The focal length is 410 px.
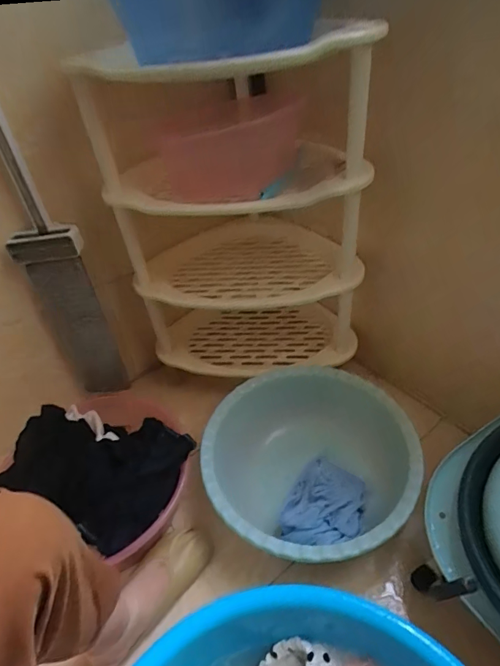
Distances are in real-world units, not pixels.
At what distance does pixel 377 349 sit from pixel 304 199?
47.2 centimetres

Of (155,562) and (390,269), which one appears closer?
(155,562)

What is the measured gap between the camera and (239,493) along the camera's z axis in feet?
2.52

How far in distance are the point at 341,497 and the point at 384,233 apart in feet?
1.72

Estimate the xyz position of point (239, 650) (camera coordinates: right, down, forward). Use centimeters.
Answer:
(-1.4, 42.4, 55.3)

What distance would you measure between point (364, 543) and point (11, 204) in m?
0.78

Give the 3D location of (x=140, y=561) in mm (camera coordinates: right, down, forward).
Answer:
(-189, 395, 717)

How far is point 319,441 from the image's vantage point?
0.85 meters

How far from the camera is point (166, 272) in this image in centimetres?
103.0

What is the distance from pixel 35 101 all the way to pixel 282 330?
675 mm

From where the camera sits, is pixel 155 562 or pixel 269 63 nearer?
pixel 269 63

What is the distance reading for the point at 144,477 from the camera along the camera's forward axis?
0.67m

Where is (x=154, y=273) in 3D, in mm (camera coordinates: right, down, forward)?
(-223, -139, 963)

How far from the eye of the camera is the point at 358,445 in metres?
0.83

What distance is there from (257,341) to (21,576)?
0.77 m

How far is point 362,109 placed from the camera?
0.62 m

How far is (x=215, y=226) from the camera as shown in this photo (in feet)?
3.21

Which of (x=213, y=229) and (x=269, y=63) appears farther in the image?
(x=213, y=229)

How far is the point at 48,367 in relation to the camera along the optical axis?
0.90m

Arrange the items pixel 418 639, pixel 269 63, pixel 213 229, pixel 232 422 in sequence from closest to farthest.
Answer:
pixel 418 639 < pixel 269 63 < pixel 232 422 < pixel 213 229

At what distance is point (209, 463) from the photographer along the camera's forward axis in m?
0.73

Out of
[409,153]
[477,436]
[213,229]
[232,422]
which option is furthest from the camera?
[213,229]

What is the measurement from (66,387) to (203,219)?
49.0cm
